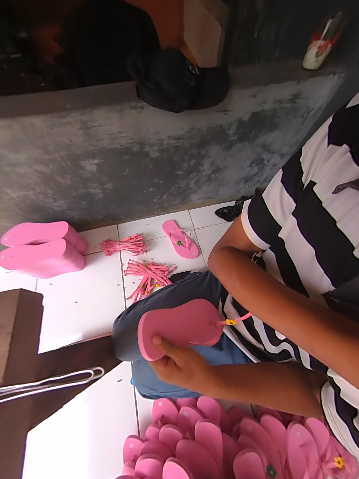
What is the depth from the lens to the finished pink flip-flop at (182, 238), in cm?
81.0
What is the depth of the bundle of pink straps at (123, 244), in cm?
79.4
